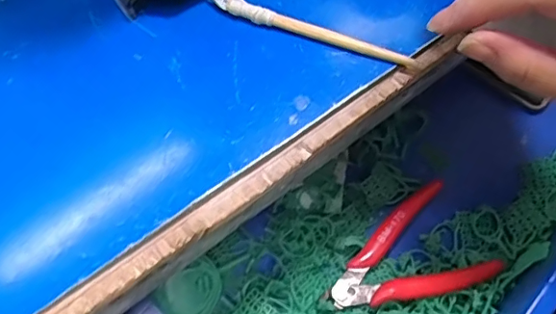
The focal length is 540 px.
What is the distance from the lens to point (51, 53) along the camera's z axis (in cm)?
28.0

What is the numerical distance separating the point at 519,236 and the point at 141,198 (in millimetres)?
270

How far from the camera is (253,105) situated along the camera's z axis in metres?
0.262

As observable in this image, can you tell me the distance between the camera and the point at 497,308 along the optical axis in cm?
35.2

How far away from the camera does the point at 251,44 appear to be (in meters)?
0.277

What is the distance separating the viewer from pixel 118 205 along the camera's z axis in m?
0.245

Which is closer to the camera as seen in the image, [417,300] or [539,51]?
[539,51]

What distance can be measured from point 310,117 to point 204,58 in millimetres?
64

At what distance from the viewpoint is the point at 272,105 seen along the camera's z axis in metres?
0.261

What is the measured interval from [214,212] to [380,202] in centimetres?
17.3

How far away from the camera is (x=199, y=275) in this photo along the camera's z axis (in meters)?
0.354

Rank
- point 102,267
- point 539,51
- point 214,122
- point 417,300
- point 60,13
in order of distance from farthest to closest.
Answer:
point 417,300 → point 60,13 → point 214,122 → point 102,267 → point 539,51

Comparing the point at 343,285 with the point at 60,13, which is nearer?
the point at 60,13

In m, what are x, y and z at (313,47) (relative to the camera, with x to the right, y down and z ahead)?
(0.018, -0.056, 0.274)

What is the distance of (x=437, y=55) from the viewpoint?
270 mm

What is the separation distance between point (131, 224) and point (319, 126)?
0.098 m

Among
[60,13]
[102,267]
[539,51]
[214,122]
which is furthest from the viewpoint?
[60,13]

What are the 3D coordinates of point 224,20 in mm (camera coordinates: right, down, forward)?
(-28, -72, 283)

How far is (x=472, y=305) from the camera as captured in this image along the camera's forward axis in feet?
1.126

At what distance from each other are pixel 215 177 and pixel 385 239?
168mm

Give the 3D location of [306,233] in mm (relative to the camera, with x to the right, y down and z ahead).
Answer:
(19, 51, 360)

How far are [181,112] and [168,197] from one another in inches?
1.79

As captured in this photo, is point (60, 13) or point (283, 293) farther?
point (283, 293)
